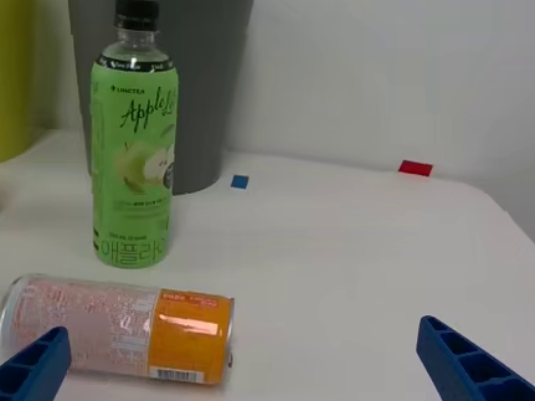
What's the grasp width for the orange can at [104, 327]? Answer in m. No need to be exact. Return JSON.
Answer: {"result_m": 0.05}
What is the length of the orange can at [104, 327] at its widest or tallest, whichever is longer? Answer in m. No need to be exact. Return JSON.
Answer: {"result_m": 0.13}
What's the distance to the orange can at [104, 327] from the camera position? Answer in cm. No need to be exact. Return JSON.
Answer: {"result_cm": 27}
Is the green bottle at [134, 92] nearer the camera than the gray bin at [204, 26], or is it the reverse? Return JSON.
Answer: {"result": "green bottle"}
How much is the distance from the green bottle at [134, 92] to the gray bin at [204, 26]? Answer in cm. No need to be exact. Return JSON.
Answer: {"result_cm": 15}
